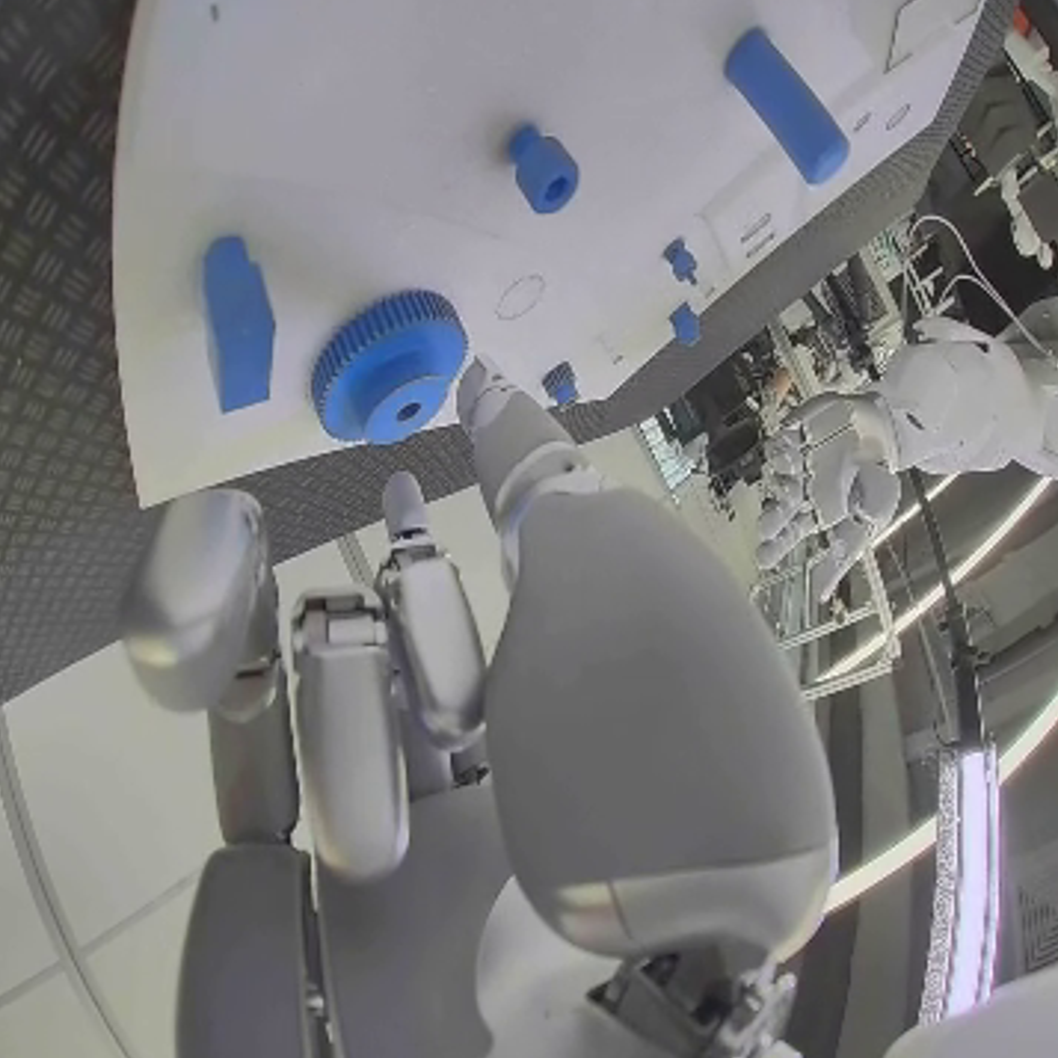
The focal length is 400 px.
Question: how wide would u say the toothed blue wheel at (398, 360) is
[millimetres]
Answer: 54 millimeters

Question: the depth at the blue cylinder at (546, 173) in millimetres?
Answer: 73 millimeters

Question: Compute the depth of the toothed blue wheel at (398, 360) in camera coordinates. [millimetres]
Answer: 125 millimeters

